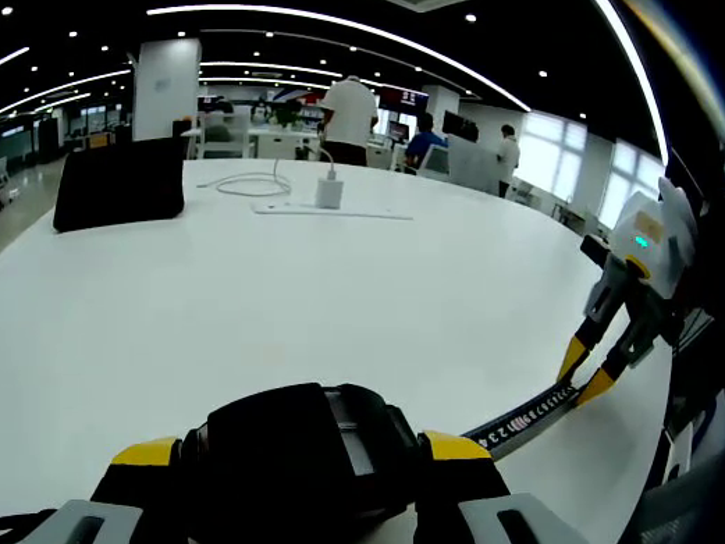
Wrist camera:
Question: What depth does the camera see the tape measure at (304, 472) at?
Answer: 5.6 centimetres, roughly.

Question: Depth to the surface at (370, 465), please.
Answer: Close to 6.3 centimetres.

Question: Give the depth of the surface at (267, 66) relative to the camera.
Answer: The depth is 510.2 centimetres.

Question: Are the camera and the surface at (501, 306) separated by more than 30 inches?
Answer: No.

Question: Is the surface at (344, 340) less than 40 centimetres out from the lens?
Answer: Yes.

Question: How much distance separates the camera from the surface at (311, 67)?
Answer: It's 534.4 centimetres away.

